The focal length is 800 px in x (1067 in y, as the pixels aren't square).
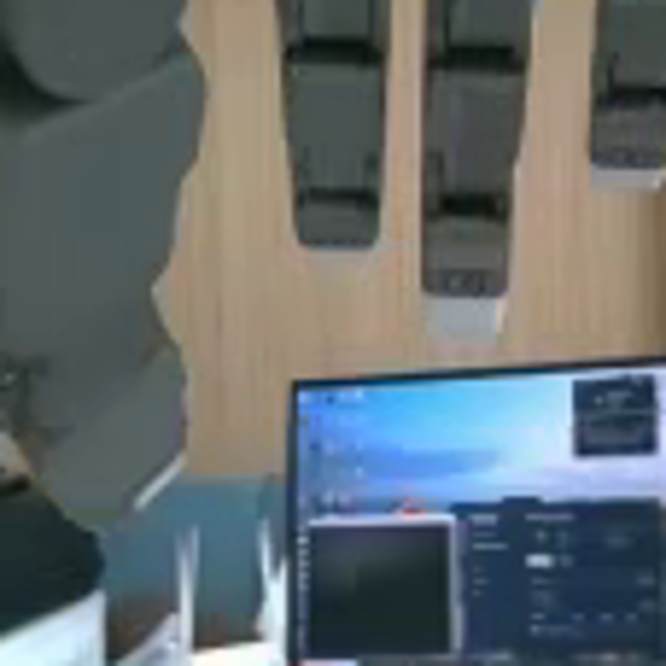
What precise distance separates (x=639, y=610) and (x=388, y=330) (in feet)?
6.230

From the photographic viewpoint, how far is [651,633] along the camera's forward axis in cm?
95.9

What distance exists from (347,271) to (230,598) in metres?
0.925

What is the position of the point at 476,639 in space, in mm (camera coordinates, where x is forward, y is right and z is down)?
(1037, 189, 304)

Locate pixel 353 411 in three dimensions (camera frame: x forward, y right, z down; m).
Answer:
(1.135, 0.032, 0.083)

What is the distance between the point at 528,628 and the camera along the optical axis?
1014 mm

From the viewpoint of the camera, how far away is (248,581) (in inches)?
98.85

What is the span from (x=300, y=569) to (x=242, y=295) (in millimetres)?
1869

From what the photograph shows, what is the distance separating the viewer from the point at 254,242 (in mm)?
2941

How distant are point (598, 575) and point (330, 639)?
37.0 centimetres

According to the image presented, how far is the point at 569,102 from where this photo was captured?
2674mm

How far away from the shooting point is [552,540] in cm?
101.8

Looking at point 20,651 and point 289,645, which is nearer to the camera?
point 289,645

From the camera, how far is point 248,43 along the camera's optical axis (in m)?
2.948

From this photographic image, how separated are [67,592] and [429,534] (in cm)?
61.0

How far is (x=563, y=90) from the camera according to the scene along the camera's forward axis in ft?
8.789

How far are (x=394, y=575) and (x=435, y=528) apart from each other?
74 millimetres

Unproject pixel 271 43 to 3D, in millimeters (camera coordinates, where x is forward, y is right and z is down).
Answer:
(2929, -210, -780)

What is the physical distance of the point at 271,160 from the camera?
9.608ft
